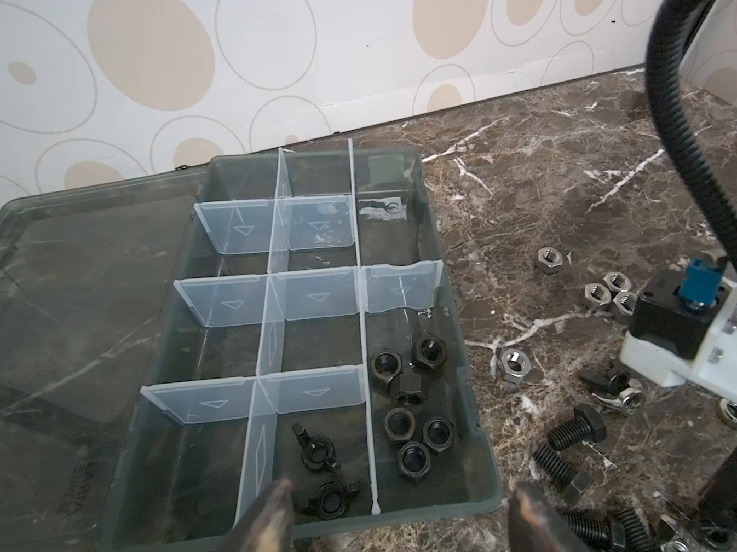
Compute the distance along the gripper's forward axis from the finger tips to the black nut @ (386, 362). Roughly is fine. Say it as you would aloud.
Sixteen centimetres.

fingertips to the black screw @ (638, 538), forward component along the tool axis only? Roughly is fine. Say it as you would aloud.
Seven centimetres.

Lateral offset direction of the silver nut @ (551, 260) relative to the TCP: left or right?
Right.

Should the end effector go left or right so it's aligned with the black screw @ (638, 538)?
Right.

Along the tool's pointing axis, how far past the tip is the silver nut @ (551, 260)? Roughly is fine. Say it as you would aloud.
Twenty-six centimetres.

